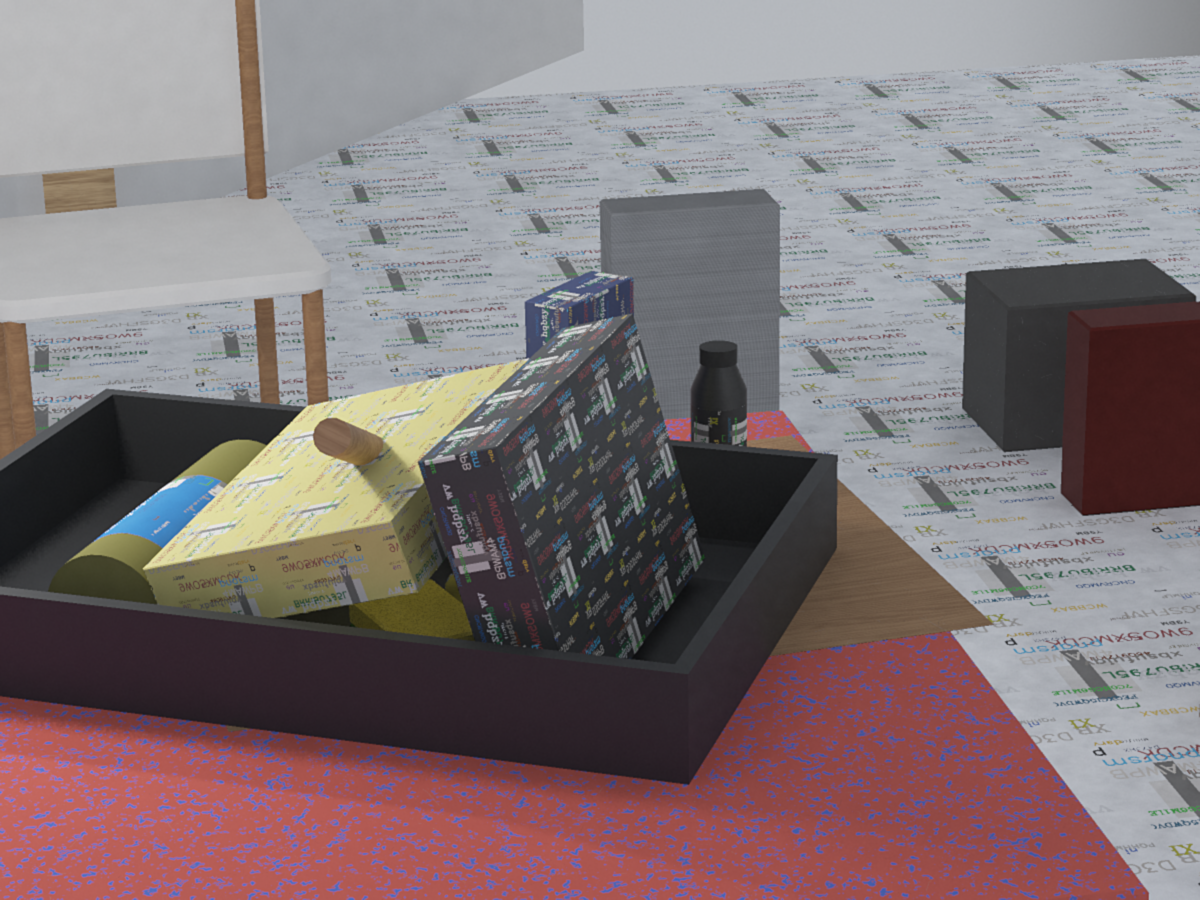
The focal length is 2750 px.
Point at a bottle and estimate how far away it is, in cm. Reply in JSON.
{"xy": [718, 396], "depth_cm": 214.3}
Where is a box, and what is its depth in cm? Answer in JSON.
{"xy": [324, 511], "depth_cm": 180.3}
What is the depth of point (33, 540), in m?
2.087
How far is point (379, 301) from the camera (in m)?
4.978
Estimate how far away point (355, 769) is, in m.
1.726
